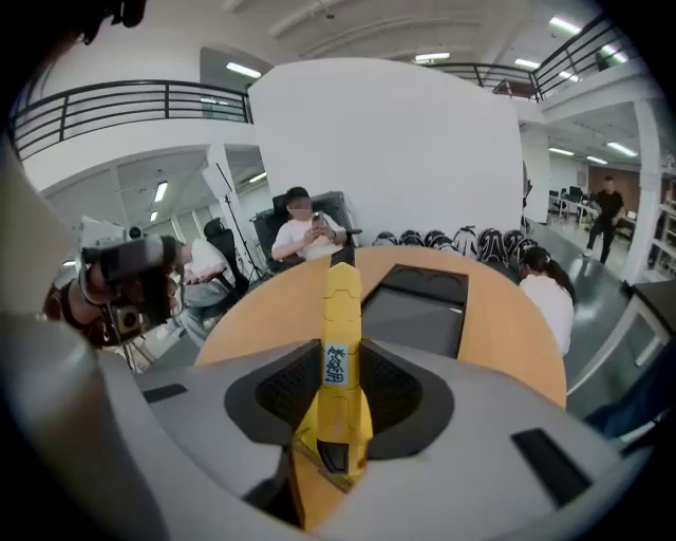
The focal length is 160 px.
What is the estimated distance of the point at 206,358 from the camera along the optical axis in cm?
34.7

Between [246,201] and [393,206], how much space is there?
6.433 meters

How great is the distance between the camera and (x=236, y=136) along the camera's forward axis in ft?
6.709

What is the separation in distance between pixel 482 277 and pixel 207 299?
1.868 metres

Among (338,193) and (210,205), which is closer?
(338,193)

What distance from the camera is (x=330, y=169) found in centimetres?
227.1

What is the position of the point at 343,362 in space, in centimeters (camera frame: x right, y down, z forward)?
(0.3, 6.6, 10.1)

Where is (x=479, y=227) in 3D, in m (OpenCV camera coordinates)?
(1.985, -0.561, 1.806)

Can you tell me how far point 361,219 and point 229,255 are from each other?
1871 mm

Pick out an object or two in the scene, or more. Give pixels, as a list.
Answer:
- utility knife (340,349)

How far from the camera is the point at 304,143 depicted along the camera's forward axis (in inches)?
86.74

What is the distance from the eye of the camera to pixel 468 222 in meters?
1.840

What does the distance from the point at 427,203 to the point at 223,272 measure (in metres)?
2.541

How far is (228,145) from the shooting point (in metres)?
1.998

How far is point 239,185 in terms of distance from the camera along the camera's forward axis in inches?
226.44

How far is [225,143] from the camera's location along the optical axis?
6.320 ft

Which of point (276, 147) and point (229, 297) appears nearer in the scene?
point (229, 297)

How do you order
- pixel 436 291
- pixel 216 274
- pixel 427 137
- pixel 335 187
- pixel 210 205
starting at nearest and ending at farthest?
pixel 436 291 < pixel 216 274 < pixel 427 137 < pixel 335 187 < pixel 210 205
